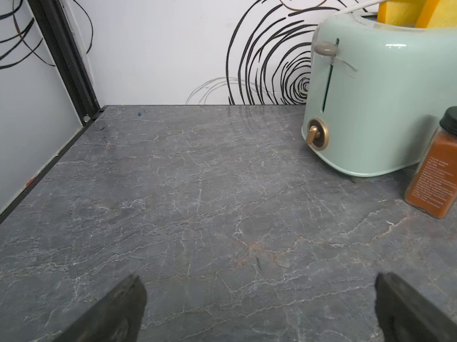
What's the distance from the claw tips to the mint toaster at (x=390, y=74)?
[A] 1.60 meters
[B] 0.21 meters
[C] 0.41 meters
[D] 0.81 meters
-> B
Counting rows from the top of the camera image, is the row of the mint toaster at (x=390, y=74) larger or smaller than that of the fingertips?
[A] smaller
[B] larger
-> A
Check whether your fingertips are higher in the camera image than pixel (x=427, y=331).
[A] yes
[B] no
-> A
